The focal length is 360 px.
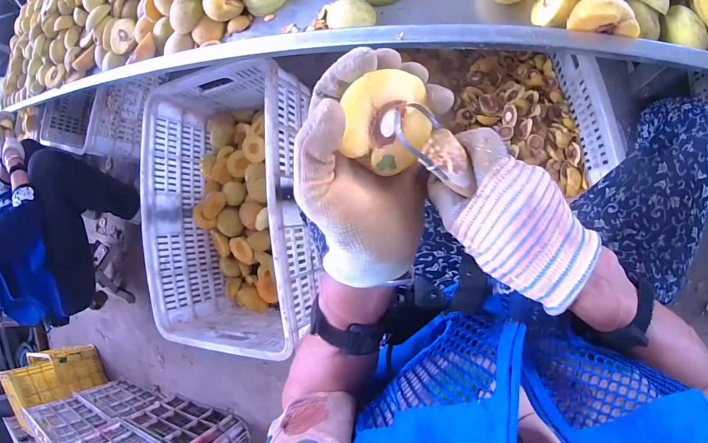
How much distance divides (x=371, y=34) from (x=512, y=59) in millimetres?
427

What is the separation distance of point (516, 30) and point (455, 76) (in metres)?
0.396

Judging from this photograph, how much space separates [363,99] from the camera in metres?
0.198

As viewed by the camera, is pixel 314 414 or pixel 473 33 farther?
pixel 473 33

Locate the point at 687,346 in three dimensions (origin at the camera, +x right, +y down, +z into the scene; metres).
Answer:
(0.247, 0.113, 0.178)

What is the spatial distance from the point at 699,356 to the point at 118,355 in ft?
5.287

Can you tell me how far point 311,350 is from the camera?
28.7 centimetres

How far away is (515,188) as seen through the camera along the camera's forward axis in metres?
0.179

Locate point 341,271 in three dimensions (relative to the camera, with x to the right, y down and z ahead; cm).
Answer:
(-0.9, 3.2, 23.5)

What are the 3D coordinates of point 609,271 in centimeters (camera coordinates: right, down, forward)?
(16.0, 3.8, 18.8)

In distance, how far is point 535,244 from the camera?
18.0 cm

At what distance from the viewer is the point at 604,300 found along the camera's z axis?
0.182m

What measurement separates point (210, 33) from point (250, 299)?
0.586 metres

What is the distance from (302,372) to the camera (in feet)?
0.982

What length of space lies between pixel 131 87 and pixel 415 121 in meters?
1.094

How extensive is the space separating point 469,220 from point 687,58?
0.306 metres

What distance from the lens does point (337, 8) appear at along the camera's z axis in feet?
1.209

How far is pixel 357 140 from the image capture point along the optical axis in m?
0.207

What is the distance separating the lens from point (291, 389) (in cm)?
31.1
